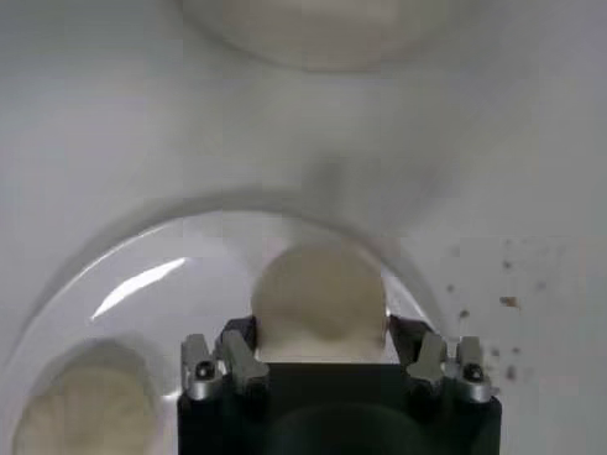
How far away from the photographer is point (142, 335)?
0.969ft

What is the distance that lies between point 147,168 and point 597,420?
0.423 m

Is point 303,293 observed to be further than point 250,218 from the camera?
No

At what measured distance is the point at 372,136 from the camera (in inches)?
13.51

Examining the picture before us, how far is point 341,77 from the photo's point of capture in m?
0.347

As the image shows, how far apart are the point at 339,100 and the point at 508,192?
16.7 cm

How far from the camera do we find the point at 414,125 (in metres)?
0.349

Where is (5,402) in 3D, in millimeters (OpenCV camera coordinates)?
(-197, 116, 266)

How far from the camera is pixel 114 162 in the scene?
317 millimetres

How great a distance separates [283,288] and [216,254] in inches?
3.57

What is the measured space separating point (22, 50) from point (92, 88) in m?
0.062

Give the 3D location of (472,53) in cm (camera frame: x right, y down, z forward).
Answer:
(15.3, -15.7, 36.4)

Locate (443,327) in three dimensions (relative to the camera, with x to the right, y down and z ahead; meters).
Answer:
(0.114, 0.081, 0.328)

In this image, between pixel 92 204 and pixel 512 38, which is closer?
pixel 92 204

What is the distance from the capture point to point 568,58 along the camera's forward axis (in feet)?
1.229

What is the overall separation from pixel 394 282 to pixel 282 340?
0.398ft

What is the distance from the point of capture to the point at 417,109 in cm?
35.1

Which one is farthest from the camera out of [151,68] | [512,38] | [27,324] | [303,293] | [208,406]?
[512,38]

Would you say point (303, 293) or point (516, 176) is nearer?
point (303, 293)

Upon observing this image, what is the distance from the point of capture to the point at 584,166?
1.188 ft

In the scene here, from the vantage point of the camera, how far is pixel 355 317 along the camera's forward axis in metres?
0.223

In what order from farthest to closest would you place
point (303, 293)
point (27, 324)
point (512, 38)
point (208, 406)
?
1. point (512, 38)
2. point (27, 324)
3. point (303, 293)
4. point (208, 406)

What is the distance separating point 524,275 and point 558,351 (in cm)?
6.9
